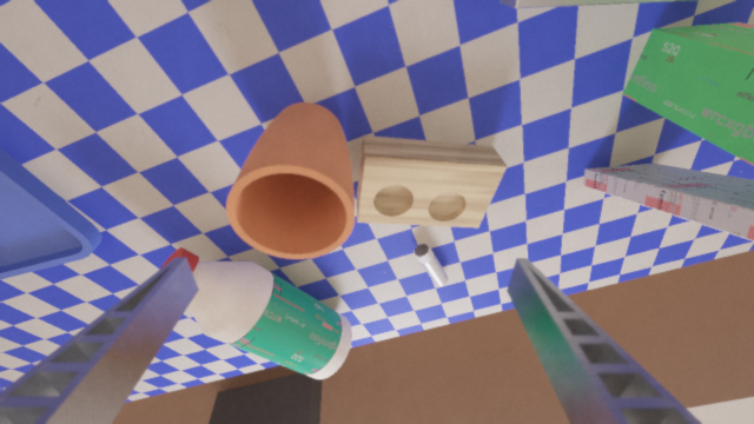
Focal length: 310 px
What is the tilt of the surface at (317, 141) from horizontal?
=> 88 degrees
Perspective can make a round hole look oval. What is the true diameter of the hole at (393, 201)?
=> 3 cm
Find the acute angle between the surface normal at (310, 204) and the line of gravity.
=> 86 degrees
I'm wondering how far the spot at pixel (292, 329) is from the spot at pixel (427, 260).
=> 13 cm
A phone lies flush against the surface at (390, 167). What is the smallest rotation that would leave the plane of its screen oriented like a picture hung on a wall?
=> 90 degrees
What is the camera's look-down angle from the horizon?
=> 49 degrees
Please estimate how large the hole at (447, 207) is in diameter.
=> 3 cm
